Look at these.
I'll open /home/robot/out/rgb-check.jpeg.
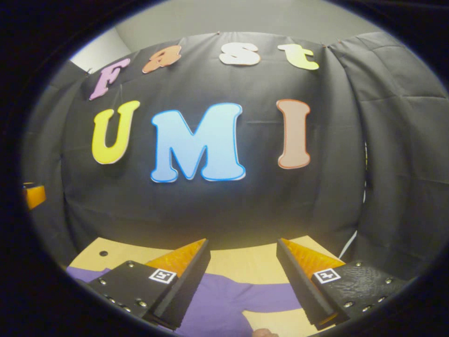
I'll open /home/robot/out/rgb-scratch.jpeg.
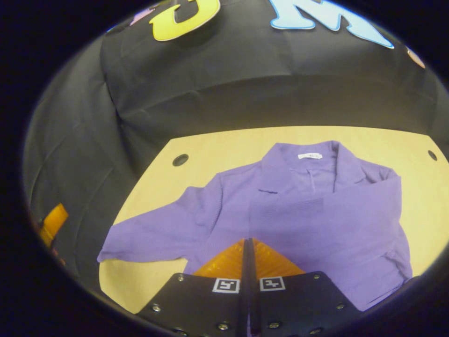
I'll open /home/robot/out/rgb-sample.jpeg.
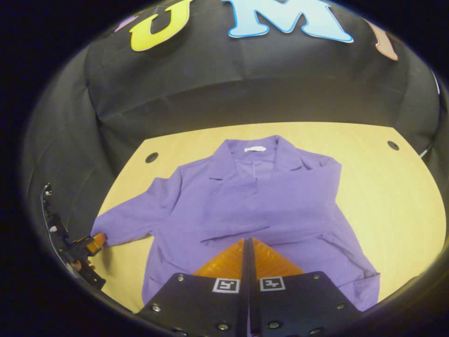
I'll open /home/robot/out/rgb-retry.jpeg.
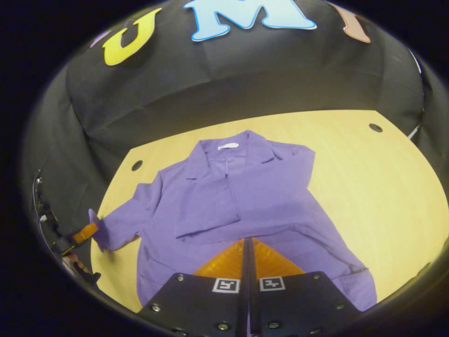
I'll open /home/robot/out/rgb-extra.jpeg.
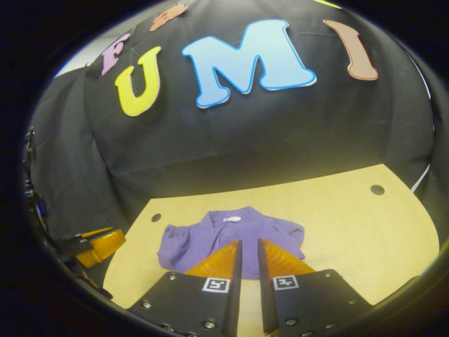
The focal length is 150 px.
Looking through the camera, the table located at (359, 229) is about 23.4 cm away.
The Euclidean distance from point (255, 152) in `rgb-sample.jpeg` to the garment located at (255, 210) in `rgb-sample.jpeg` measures 9.8 cm.
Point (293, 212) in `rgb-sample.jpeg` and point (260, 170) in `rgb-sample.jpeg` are 7.5 cm apart.
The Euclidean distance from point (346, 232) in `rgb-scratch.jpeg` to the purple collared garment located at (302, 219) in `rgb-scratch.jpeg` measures 4.1 cm.
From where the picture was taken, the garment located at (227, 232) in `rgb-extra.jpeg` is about 37.3 cm away.
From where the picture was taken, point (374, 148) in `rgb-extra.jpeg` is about 35.8 cm away.
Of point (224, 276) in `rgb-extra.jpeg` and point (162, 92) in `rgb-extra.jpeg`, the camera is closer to point (224, 276) in `rgb-extra.jpeg`.
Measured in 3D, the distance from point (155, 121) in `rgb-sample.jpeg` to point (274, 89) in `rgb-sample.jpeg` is 25.1 cm.
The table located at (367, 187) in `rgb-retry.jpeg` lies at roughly 10.3 cm from the camera.
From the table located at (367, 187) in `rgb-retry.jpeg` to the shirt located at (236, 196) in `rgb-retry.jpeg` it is 14.5 cm.
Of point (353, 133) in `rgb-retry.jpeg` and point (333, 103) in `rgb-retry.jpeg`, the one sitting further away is point (333, 103) in `rgb-retry.jpeg`.
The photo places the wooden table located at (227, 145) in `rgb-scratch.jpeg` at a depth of 22.8 cm.
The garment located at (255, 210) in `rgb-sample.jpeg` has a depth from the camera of 12.5 cm.
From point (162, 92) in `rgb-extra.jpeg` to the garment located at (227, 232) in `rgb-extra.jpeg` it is 52.3 cm.
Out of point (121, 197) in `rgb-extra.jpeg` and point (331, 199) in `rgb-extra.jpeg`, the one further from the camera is point (121, 197) in `rgb-extra.jpeg`.
